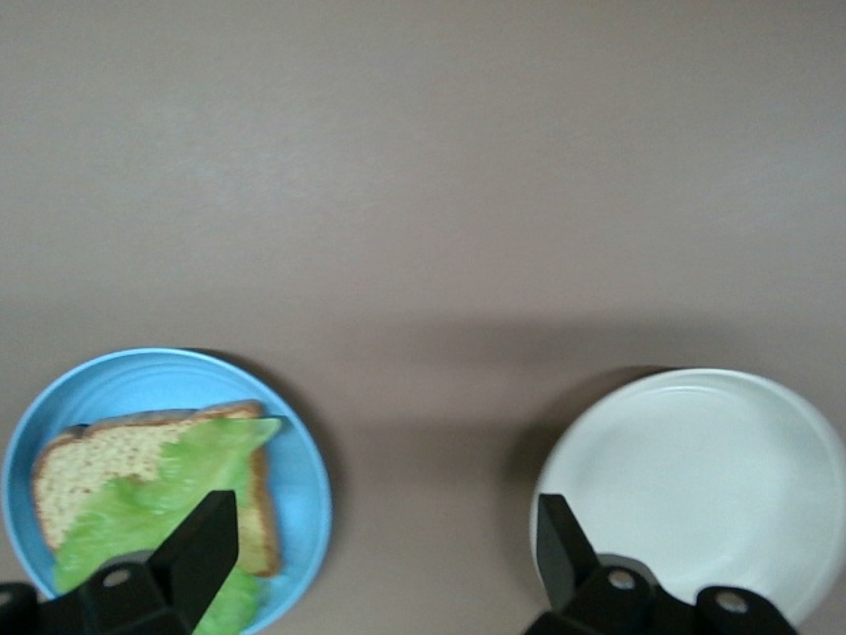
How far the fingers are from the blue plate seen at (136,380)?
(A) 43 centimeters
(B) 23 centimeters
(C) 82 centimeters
(B)
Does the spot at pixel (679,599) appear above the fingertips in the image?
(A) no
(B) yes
(A)
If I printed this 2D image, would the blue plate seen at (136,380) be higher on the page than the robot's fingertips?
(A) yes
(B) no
(A)
